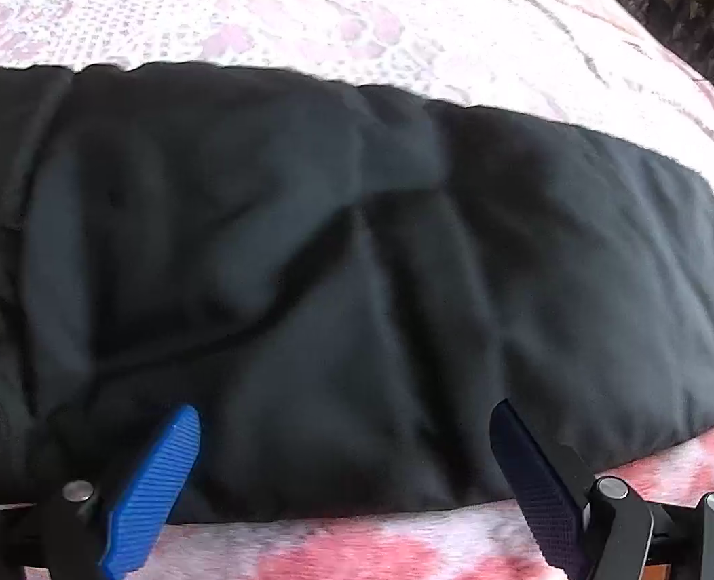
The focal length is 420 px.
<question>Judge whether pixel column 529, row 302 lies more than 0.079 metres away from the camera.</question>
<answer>Yes.</answer>
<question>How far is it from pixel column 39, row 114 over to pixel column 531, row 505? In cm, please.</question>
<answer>22.9 centimetres.</answer>
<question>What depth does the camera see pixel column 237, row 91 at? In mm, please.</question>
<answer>160 millimetres.</answer>
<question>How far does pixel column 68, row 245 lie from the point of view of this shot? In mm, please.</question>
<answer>125 millimetres.</answer>
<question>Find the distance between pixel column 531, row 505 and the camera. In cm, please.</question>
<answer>8.4 centimetres.</answer>
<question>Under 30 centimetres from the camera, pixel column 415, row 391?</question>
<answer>Yes.</answer>
